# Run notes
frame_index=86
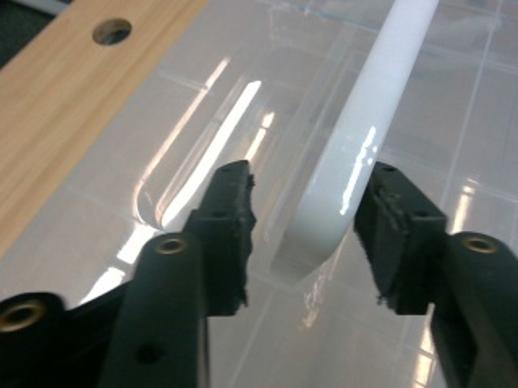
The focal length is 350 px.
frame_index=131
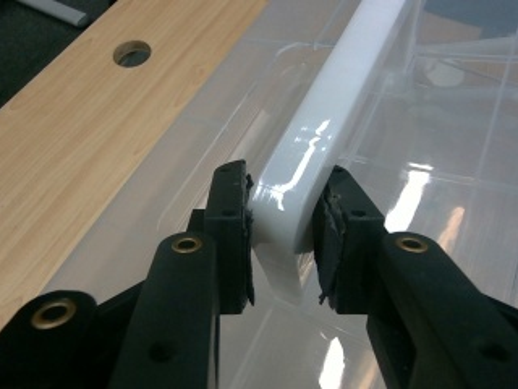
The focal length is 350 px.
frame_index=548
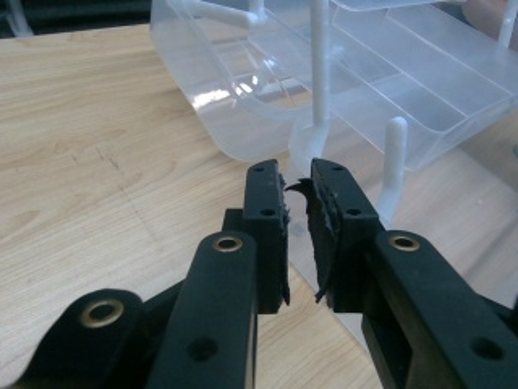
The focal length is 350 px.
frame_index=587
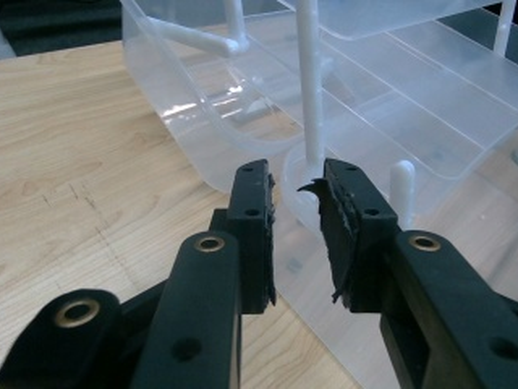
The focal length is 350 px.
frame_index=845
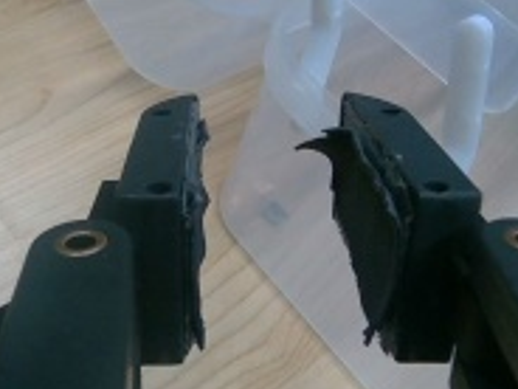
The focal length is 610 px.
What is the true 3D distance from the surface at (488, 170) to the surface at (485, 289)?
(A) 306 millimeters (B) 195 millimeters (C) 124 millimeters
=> A
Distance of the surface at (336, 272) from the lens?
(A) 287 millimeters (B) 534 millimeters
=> A
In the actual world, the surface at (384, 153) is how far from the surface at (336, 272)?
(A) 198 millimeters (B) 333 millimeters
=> A
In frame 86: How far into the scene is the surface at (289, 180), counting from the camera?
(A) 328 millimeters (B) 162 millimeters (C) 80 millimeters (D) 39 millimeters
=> A
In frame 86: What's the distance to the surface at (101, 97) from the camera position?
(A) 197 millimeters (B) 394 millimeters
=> B
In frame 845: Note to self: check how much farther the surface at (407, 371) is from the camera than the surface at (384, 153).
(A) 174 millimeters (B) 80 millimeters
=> A
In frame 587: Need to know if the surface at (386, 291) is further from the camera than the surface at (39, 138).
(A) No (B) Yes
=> A
